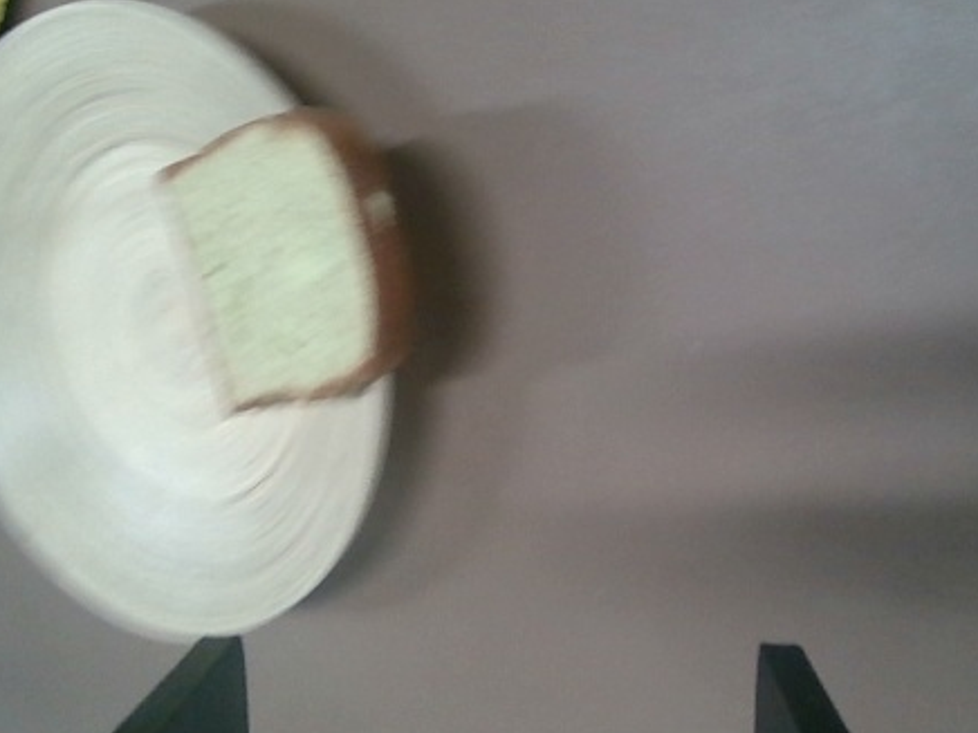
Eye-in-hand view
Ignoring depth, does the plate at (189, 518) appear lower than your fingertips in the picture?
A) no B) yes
A

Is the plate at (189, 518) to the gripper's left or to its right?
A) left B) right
A

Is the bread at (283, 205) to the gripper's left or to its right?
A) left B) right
A

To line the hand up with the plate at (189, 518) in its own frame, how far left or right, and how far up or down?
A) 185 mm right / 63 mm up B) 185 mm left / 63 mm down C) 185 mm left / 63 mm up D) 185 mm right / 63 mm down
B

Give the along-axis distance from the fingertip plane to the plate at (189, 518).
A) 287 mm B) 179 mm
A

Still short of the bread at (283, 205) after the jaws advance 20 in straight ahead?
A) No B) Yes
A

